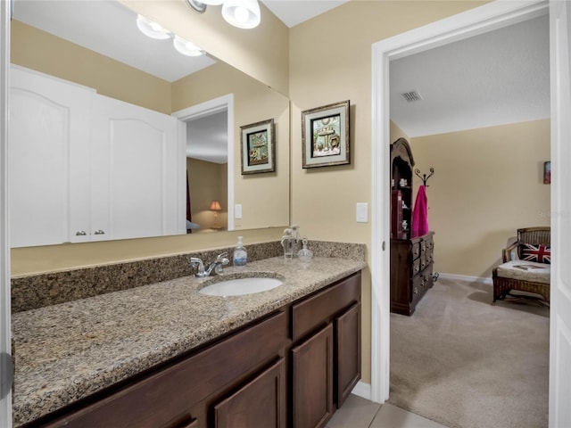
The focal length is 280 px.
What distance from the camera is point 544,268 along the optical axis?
3.19 m

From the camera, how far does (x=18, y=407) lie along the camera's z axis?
1.47ft

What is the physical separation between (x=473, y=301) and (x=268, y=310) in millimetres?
3664

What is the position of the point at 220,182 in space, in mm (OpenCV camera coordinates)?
(-380, -186, 1635)

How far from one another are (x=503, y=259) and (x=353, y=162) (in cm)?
335

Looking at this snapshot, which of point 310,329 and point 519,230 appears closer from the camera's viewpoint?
point 310,329

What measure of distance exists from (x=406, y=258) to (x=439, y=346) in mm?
899

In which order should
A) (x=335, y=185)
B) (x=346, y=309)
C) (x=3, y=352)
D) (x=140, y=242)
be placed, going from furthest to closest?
1. (x=335, y=185)
2. (x=346, y=309)
3. (x=140, y=242)
4. (x=3, y=352)

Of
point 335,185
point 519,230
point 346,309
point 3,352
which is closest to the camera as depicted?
point 3,352

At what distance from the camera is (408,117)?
13.1ft

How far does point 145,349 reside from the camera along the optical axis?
0.64 m

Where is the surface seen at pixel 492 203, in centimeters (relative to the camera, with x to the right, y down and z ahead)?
(327, -16, 438)

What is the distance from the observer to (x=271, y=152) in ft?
6.47

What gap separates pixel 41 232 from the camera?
95 centimetres

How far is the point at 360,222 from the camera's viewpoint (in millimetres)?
1781

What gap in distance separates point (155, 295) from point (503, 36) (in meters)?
3.01

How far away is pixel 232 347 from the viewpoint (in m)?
0.85

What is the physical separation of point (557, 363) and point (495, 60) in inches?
99.9

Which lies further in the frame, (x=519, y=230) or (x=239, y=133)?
(x=519, y=230)

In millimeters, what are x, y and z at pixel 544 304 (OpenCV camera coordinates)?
(3129, 1093, 3355)

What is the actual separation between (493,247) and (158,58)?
5.12m

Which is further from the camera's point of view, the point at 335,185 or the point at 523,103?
the point at 523,103

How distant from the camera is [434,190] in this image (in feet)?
15.9
